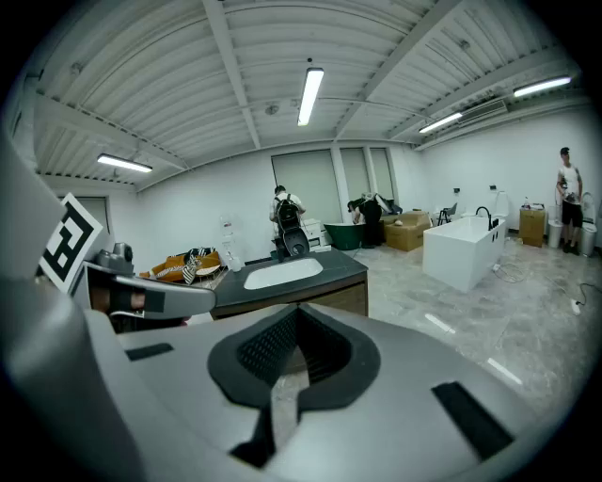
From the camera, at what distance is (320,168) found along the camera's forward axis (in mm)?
3473

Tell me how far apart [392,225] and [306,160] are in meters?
2.594

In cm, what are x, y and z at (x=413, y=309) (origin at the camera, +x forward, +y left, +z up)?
(107.2, -109.9, -72.1)

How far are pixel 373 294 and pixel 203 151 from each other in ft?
13.640

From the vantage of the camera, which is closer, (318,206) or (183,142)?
(183,142)

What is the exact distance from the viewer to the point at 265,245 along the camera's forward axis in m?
3.402

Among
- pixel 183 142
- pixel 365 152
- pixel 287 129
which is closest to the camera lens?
pixel 183 142

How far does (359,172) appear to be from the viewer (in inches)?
142.06

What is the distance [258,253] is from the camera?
3396mm

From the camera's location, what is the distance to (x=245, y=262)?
3.375 meters

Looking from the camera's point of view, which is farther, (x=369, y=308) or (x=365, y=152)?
(x=365, y=152)

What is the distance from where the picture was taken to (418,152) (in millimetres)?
3557

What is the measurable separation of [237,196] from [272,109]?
6.980ft

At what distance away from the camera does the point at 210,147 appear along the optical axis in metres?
2.508

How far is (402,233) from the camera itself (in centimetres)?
239.4

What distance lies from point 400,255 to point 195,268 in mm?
4139

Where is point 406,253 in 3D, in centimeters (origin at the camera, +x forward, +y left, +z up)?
(225.4, -196.5, -33.8)
